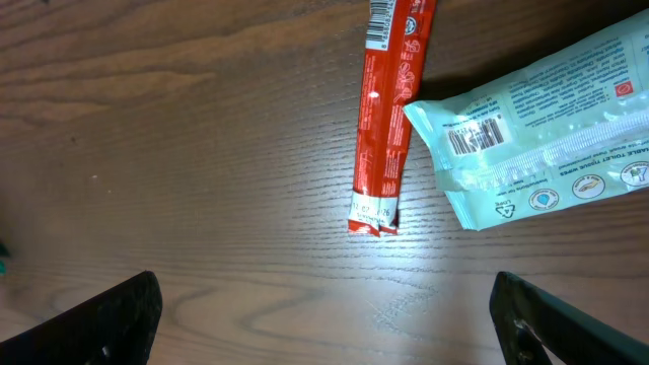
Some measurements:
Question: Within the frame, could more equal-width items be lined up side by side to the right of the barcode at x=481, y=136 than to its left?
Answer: no

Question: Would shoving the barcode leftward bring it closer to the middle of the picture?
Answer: yes

